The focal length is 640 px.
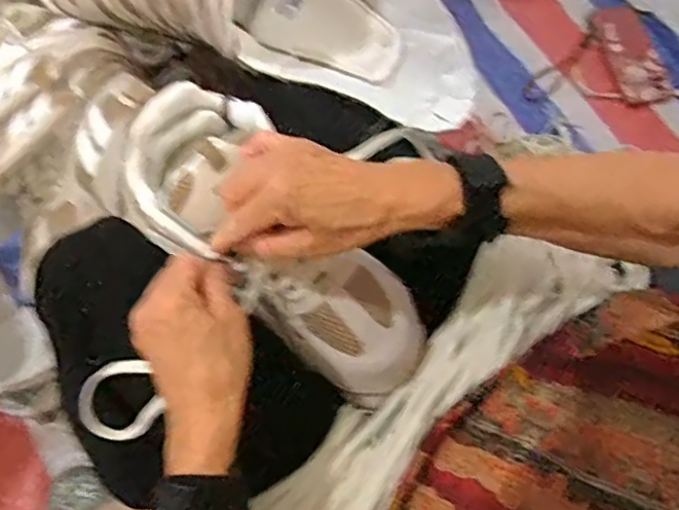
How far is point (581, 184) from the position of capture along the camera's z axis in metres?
0.373

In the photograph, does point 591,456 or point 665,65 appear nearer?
point 591,456

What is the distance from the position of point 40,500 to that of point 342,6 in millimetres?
619

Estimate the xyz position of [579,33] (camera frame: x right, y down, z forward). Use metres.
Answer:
(0.348, -0.321, 0.950)

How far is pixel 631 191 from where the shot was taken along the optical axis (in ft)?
1.201

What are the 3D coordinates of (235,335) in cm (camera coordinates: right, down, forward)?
(-6.2, 4.8, 37.3)

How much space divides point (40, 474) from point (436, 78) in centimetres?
61.1

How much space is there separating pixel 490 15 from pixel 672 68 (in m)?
0.266

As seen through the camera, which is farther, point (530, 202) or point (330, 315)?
point (330, 315)

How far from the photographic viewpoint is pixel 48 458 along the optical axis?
69.7cm

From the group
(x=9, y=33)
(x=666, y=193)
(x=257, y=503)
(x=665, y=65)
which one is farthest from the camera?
(x=665, y=65)

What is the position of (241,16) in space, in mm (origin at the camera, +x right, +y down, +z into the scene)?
(-94, -229, 608)

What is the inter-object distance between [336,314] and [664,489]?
0.729 feet

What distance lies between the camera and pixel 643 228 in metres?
0.374

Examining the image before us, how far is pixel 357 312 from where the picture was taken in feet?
1.446

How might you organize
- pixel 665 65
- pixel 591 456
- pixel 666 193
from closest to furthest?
pixel 591 456
pixel 666 193
pixel 665 65

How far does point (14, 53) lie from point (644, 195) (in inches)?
20.85

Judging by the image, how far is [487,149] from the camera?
89.0 cm

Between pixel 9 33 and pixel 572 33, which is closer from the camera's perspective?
pixel 9 33

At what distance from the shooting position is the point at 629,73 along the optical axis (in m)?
0.936

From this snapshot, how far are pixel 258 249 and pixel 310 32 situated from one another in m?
0.273

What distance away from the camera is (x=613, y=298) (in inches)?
17.85

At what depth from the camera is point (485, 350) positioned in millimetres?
448
